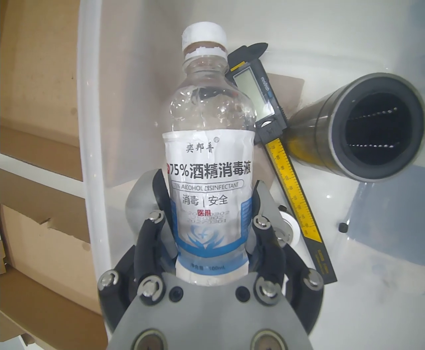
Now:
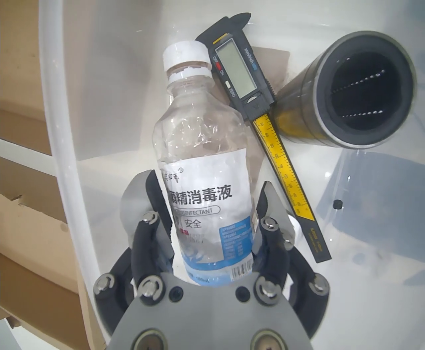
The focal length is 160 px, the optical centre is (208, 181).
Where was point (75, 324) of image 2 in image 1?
[95, 344]
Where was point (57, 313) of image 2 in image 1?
[77, 332]
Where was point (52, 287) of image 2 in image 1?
[70, 306]
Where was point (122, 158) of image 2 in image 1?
hidden
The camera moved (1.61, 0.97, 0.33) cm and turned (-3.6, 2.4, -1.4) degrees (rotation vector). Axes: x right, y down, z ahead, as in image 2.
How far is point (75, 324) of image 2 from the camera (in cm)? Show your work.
Match in image 1: (95, 344)
Lens distortion: too large to triangulate
Depth: about 20.7 cm
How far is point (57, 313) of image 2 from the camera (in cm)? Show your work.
Match in image 1: (77, 332)
Lens distortion: too large to triangulate
Depth: about 21.1 cm
